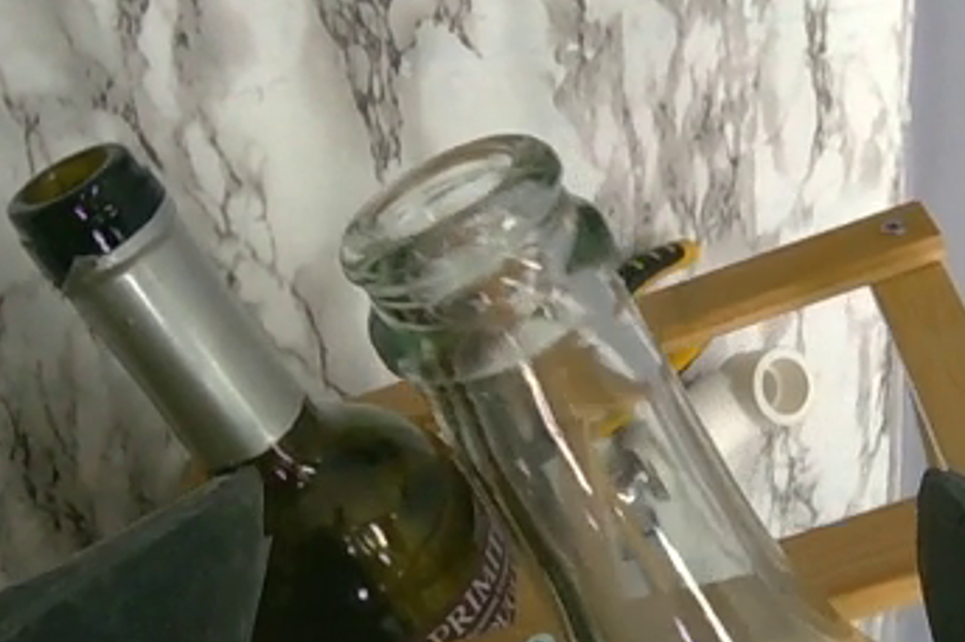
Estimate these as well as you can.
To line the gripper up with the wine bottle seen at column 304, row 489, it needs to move 68 millimetres to the left.
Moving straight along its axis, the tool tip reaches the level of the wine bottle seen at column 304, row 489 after 57 millimetres.
